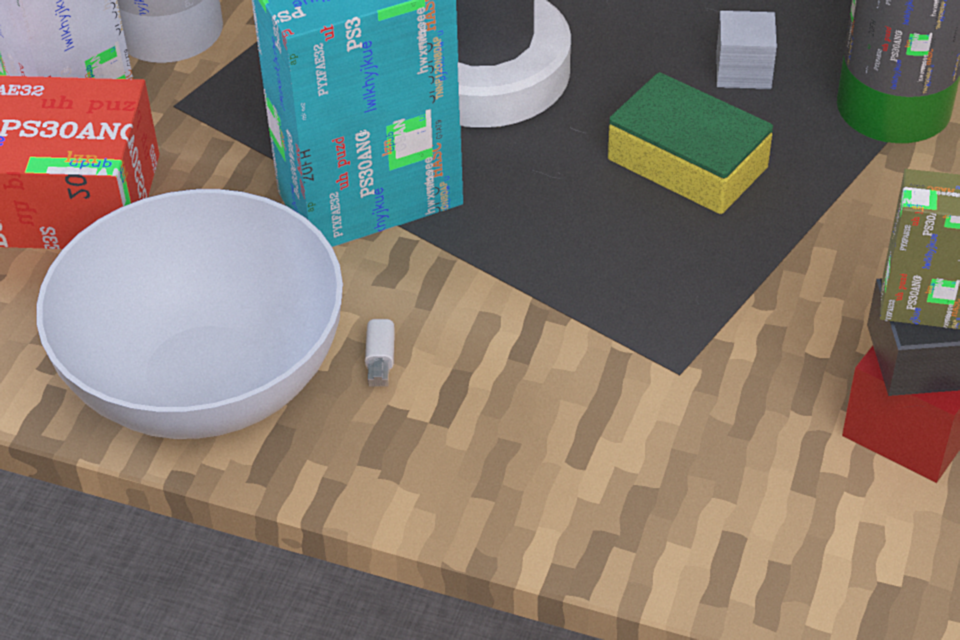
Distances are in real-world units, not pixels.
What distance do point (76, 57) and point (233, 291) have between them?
0.707 feet

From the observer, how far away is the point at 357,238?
116.5 cm

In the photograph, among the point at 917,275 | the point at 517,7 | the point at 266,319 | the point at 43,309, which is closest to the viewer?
the point at 917,275

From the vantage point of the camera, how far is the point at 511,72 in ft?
3.997

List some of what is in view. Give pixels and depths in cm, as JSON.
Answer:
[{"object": "bowl", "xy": [191, 312], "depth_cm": 111.9}, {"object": "cube", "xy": [746, 49], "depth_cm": 123.2}]

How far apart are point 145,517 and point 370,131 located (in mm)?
1187

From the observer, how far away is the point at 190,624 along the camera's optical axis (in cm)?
209.2

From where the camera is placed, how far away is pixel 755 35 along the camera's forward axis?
1237 mm

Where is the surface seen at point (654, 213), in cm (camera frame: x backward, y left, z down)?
(-117.7, -11.0, -6.7)

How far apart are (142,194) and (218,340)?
131 millimetres

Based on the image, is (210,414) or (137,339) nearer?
(210,414)

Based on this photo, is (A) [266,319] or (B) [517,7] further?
(B) [517,7]

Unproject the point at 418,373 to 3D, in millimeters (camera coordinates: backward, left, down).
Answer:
(-1092, 36, 31)

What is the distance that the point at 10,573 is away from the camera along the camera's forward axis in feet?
7.034

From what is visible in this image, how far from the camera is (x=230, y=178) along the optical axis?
1208 millimetres

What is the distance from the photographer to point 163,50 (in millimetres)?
1280

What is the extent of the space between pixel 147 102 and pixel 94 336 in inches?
7.02

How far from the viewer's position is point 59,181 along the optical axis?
1.122 meters
